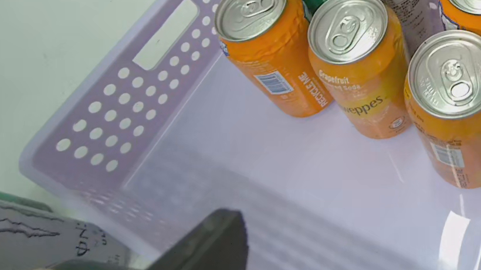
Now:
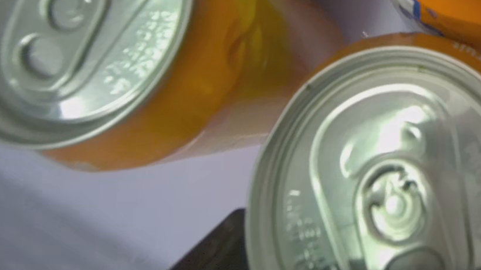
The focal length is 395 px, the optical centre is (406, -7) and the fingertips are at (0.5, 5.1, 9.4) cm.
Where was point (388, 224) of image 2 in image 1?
[451, 76]
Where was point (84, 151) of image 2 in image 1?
[349, 70]
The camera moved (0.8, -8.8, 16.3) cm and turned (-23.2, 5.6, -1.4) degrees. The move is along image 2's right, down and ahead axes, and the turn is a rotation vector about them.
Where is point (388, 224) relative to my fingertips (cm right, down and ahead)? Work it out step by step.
Same point in image 1: (451, 76)
Lens distortion: small
Corrected for the turn = (451, 76) rotated by (23.2, -5.6, 1.4) degrees = (412, -86)
Parallax in y = -86 − 224 = -310 px
Pixels from centre = -86 − (-7) = -79 px
Depth = (focal length × move down − pixels from centre × move ahead) ÷ parallax = (395 × (-8.8) − (-79) × 16.3) ÷ (-310) = (-3476 − (-1287.7)) ÷ (-310) = -2188.3 ÷ (-310) = 7.1 cm
Right of the camera ≈ -0.3 cm
Down from the camera ≈ 3.9 cm
From the fingertips = (right, down, depth) − fingertips = (-0.3, 3.9, 7.1) − (0.5, 5.1, 9.4) = (-0.8, -1.2, -2.3) cm
If I closed now, would that point be between the fingertips? no
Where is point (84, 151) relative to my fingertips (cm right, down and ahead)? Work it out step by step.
Same point in image 1: (349, 70)
Lens distortion: small
Corrected for the turn = (349, 70) rotated by (23.2, -5.6, 1.4) degrees = (308, -94)
Parallax in y = -94 − 151 = -245 px
Pixels from centre = -94 − (-7) = -87 px
Depth = (focal length × move down − pixels from centre × move ahead) ÷ parallax = (395 × (-8.8) − (-87) × 16.3) ÷ (-245) = (-3476 − (-1418.1)) ÷ (-245) = -2057.9 ÷ (-245) = 8.4 cm
Right of the camera ≈ -6.9 cm
Down from the camera ≈ 3.2 cm
From the fingertips = (right, down, depth) − fingertips = (-6.9, 3.2, 8.4) − (0.5, 5.1, 9.4) = (-7.4, -1.9, -1.0) cm
If I closed now, would that point be between the fingertips? no
